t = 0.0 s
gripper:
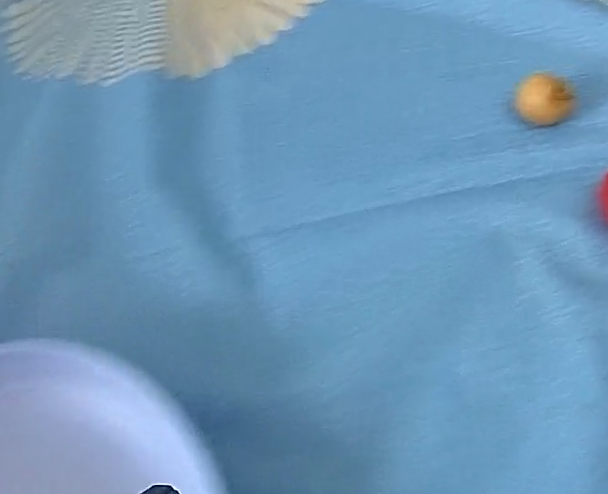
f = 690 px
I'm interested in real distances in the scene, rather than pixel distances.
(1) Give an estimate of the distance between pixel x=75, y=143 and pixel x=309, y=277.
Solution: My estimate is 155 millimeters.
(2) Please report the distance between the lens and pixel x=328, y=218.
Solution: Its depth is about 296 millimeters.
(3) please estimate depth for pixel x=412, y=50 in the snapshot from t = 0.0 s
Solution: About 341 millimeters.
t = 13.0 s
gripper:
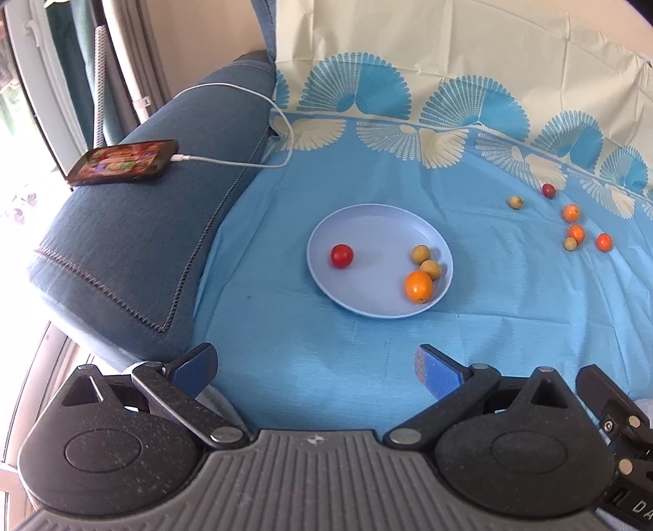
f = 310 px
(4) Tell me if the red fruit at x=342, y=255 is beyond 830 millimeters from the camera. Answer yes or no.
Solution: No.
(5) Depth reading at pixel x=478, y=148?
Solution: I'd estimate 551 millimeters.
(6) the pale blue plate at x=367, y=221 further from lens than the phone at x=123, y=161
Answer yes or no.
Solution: Yes.
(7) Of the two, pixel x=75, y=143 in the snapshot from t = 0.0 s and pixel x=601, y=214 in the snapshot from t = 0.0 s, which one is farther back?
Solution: It would be pixel x=75, y=143 in the snapshot from t = 0.0 s.
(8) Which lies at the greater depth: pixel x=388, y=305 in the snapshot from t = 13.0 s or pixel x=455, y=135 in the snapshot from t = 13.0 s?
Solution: Probably pixel x=455, y=135 in the snapshot from t = 13.0 s.
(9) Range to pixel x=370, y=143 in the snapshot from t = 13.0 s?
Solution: Roughly 581 millimeters from the viewpoint.
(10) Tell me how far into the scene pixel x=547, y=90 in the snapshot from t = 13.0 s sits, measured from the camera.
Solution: 460 millimeters or so.
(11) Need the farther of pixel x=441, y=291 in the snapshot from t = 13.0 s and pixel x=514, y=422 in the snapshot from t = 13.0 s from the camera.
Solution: The farther one is pixel x=441, y=291 in the snapshot from t = 13.0 s.
